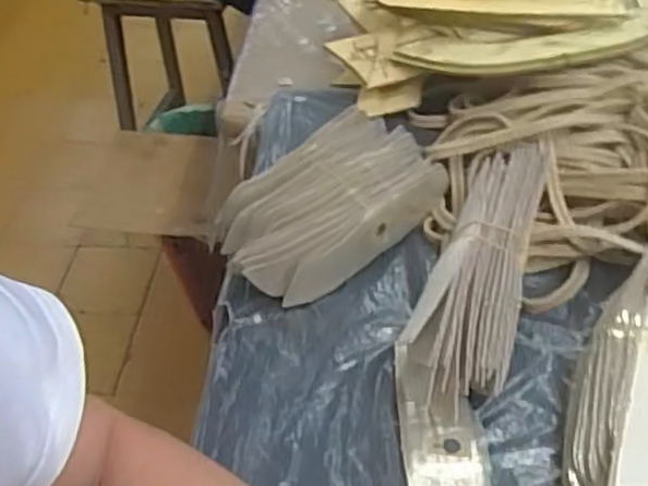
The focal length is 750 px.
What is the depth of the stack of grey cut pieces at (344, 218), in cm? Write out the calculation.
Endpoints: (231, 269), (411, 134)
Real size ≈ 18.4 cm
Size in pixels = √((411 - 231)² + (269 - 134)²) = 225 px
Depth = focal length · real size / size in pixels = 750 · 18.4 / 225 = 61.3 cm
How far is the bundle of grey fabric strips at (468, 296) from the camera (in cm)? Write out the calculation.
Endpoints: (512, 148), (452, 417)
Real size ≈ 20.1 cm
Size in pixels = √((512 - 452)² + (417 - 148)²) = 276 px
Depth = focal length · real size / size in pixels = 750 · 20.1 / 276 = 54.6 cm
